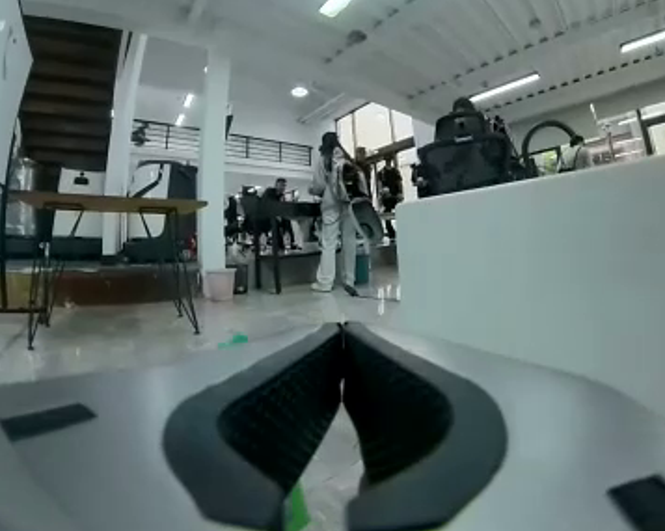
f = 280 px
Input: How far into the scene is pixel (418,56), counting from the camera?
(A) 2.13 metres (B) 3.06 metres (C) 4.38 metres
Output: (B)
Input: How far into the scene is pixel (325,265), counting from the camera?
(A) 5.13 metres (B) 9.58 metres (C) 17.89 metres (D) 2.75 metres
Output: (D)
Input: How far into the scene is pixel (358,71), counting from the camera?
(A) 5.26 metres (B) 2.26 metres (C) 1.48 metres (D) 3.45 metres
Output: (D)
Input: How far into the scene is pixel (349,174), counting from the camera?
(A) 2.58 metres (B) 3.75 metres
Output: (A)
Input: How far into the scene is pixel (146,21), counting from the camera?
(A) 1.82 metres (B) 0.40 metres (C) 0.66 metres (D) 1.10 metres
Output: (A)
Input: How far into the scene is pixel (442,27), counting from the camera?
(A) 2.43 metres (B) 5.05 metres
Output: (A)
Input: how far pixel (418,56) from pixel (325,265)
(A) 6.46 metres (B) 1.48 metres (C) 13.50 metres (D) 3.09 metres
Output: (D)
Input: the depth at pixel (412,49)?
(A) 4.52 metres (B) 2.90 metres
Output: (B)
